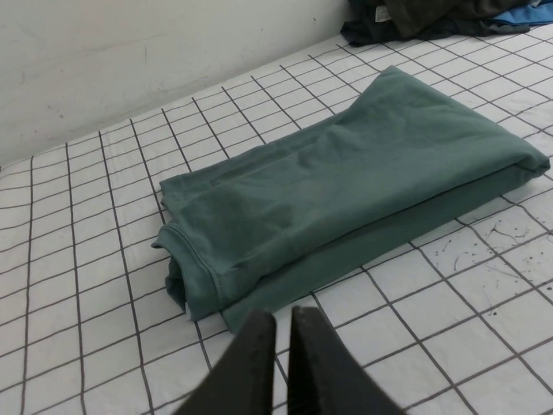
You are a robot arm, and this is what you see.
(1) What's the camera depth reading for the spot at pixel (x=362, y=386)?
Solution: 8.2 cm
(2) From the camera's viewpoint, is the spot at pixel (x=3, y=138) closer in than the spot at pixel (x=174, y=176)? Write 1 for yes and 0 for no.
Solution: 0
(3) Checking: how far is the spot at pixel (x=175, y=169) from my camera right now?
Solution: 62.8 cm
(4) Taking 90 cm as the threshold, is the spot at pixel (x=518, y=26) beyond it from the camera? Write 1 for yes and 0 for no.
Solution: 0
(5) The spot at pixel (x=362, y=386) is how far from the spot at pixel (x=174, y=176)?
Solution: 54.2 cm
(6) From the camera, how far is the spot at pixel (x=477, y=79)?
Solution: 64.7 cm
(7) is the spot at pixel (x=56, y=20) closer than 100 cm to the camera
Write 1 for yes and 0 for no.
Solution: 1
